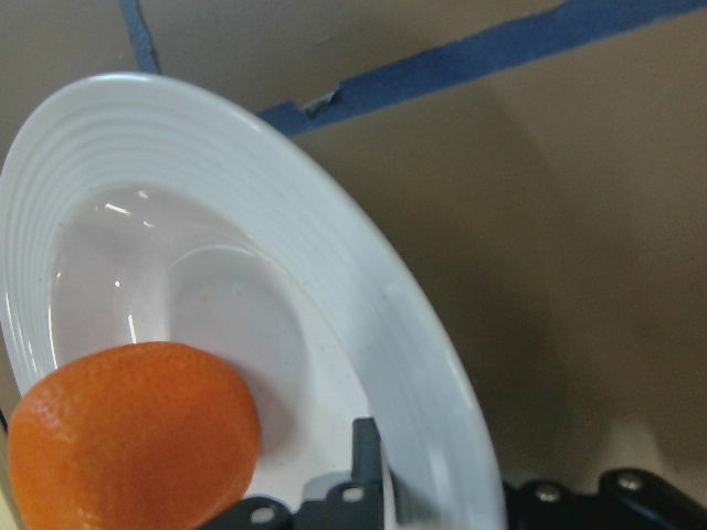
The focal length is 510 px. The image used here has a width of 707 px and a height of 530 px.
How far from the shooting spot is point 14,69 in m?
0.208

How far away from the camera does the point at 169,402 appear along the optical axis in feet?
0.535

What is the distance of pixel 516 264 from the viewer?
0.129 metres

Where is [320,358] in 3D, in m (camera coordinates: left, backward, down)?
(0.013, -0.166, 0.032)

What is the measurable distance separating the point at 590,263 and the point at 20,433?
17.0 centimetres

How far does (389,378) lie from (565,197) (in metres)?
0.059

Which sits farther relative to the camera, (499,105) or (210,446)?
(210,446)

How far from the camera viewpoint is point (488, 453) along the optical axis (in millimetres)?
106

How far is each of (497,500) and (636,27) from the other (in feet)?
0.331

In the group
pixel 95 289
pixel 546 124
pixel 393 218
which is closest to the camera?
pixel 546 124

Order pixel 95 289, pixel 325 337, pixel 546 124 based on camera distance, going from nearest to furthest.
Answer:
pixel 546 124 → pixel 325 337 → pixel 95 289

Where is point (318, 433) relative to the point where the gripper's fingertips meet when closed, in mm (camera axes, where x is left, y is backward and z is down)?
(25, -17, -1)

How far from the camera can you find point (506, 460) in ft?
0.481

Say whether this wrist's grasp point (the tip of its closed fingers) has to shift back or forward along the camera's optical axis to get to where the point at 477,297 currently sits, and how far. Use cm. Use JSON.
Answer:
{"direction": "back", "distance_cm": 2.4}

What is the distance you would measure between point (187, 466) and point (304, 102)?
4.62 inches

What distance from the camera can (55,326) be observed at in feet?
0.647

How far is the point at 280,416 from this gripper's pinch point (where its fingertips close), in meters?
0.047

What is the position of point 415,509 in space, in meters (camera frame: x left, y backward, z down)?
(-0.013, -0.116, 0.057)

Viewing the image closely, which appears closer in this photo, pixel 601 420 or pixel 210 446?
pixel 601 420

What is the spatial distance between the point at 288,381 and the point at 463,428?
8.6 cm

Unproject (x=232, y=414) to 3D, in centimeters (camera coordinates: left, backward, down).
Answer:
(4.4, -17.7, 5.3)

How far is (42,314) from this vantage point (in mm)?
195

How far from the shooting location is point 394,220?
14.1cm

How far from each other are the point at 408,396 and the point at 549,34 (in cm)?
8.5

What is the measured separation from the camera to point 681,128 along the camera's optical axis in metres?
0.104

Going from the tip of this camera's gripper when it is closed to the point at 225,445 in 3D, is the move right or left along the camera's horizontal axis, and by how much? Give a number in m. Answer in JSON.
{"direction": "left", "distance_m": 0.056}

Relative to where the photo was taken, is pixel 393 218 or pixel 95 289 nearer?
pixel 393 218
